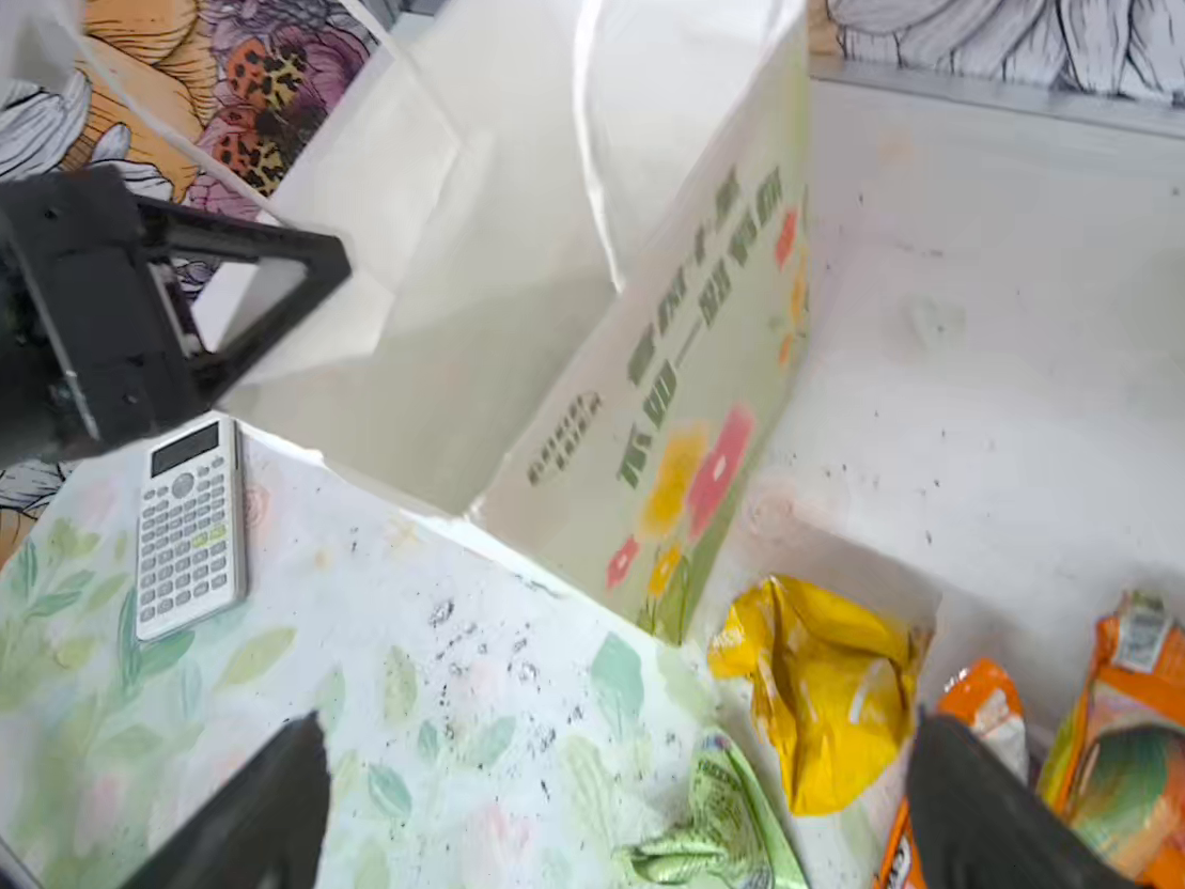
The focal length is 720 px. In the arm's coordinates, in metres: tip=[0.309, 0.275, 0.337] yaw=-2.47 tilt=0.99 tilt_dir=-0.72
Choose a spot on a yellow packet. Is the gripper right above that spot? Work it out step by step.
Yellow packet: pixel (824, 688)
Where the gripper would land: (779, 760)
Gap right in the picture: about 0.028 m
Gap up in the picture: about 0.025 m
Picture right, in the arm's axes = (cos(yaw), sin(yaw)) = (cos(-2.47), sin(-2.47)) = (-0.783, -0.622)
Picture up, in the arm's axes = (-sin(yaw), cos(yaw)) = (0.622, -0.783)
Move = gap right * picture right + gap up * picture up = 0.028 * (-0.783, -0.622) + 0.025 * (0.622, -0.783) = (-0.006, -0.037) m
Target = tip + move = (0.309, 0.275) + (-0.006, -0.037) = (0.303, 0.238) m
Distance to move = sqrt((-0.006)^2 + (-0.037)^2) = 0.037 m
Lined up (within 0.02 m)? 0.037 >= 0.02, so no
